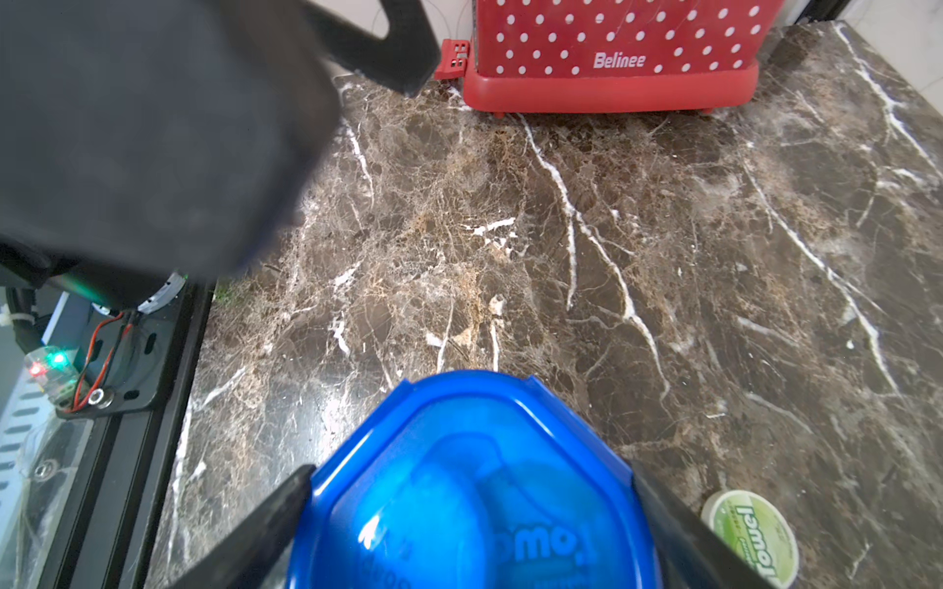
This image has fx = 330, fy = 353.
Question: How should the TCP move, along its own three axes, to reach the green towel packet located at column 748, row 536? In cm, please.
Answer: 15.7 cm right / 11.2 cm down / 4.8 cm forward

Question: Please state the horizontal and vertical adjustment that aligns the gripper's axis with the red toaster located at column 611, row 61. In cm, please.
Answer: 12.1 cm right / 12.8 cm up

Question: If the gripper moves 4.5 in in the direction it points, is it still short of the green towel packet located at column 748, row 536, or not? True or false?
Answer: false

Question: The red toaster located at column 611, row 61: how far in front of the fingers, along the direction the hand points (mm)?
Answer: 281 mm

